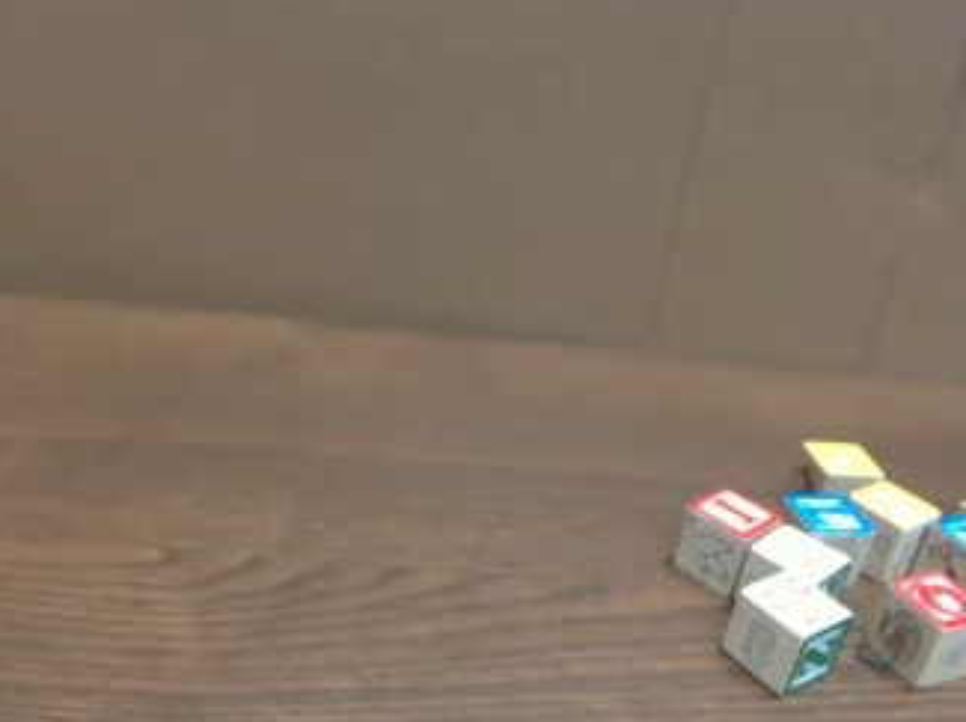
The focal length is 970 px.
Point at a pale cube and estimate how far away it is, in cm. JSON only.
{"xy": [931, 622], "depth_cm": 35.9}
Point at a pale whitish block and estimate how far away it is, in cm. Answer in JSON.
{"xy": [786, 634], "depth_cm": 34.8}
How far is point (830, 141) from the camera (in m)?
0.567
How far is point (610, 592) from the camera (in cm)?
40.3
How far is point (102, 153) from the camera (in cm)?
58.6
